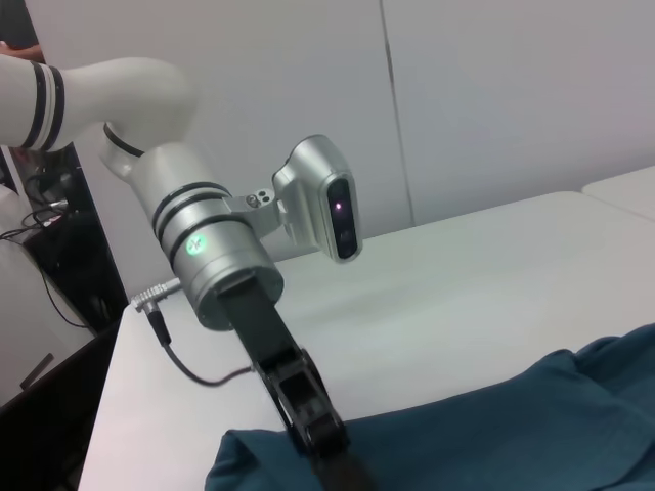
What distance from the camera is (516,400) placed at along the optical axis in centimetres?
42.6

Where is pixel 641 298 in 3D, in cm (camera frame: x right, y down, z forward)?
(27.4, 4.5, 55.7)

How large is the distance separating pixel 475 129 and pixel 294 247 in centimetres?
31.0

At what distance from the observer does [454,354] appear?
21.16 inches

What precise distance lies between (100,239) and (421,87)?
1.167m

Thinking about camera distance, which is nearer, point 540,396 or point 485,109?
point 540,396

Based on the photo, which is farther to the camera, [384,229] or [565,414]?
[384,229]

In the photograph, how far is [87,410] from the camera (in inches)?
31.54

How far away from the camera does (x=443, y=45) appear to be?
84.3cm

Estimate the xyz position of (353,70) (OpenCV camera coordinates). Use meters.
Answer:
(0.028, -0.240, 0.836)

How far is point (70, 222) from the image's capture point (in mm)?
1635

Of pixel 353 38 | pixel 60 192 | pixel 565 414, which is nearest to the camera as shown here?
pixel 565 414

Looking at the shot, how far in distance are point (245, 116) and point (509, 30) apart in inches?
14.74

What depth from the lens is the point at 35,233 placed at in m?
1.763

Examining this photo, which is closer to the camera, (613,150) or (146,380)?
(146,380)

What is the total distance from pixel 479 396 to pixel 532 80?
58.1 centimetres

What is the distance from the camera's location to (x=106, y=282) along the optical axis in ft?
6.192

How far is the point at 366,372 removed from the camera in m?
0.540

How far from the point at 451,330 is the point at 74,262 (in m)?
1.499

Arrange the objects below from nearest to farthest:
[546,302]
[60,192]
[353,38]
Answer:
[546,302], [353,38], [60,192]

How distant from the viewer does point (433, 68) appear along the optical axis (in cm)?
85.2

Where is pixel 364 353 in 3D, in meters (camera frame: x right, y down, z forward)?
(0.030, 0.097, 0.572)
